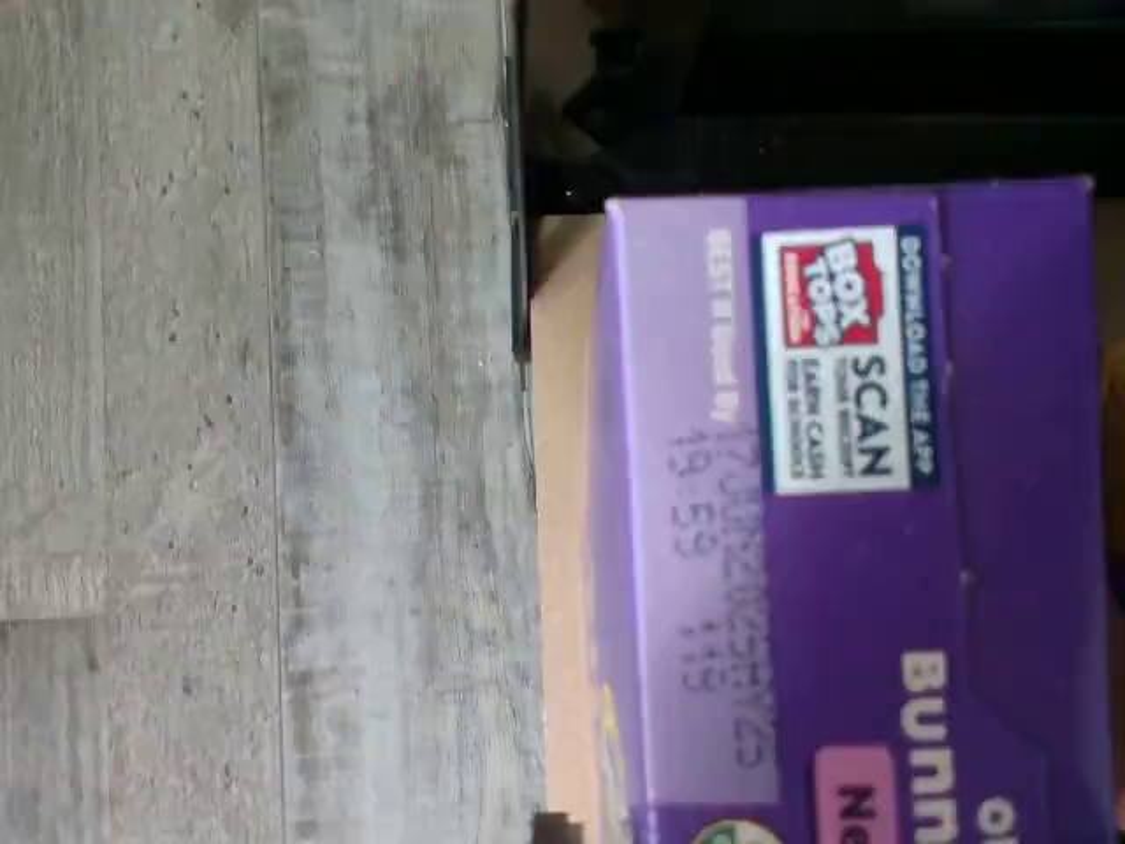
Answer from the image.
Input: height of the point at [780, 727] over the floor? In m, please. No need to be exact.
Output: Its height is 0.28 meters.
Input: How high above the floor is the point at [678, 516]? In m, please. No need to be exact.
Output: Its height is 0.28 meters.
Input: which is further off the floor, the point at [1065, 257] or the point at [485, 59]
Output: The point at [1065, 257] is higher.
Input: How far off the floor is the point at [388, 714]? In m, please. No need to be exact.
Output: It's 0.00 meters up.
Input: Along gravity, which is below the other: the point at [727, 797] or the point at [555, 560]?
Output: It's the point at [555, 560].
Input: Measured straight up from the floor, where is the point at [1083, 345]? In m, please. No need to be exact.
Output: It's 0.28 meters up.
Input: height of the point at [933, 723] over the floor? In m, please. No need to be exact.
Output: Its height is 0.28 meters.
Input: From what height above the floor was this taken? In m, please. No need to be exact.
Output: It's 0.37 meters up.
